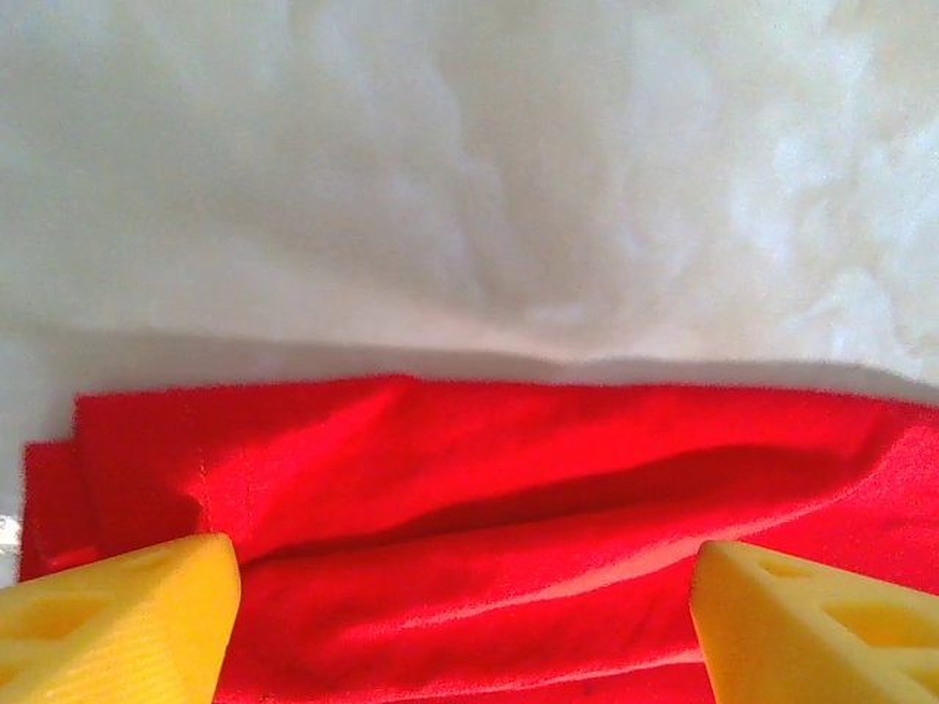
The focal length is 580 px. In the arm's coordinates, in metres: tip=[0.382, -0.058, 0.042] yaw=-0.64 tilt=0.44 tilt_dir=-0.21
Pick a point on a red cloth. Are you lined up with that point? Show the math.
Red cloth: at (464, 543)
Spot straight below the gripper: (424, 508)
Gap right in the picture ~ 0.007 m
Gap up in the picture ~ -0.007 m
Picture right, in the arm's axes = (cos(yaw), sin(yaw)) = (cos(-0.64), sin(-0.64)) = (0.802, -0.597)
Picture up, in the arm's axes = (-sin(yaw), cos(yaw)) = (0.597, 0.802)
Move = gap right * picture right + gap up * picture up = 0.007 * (0.802, -0.597) + (-0.007) * (0.597, 0.802) = (0.001, -0.010) m
Goal = tip + move = (0.382, -0.058) + (0.001, -0.010) = (0.383, -0.068) m
Length of the move = sqrt(0.001**2 + (-0.010)**2) = 0.010 m
Lined up (within 0.02 m)? 0.010 < 0.02, so yes
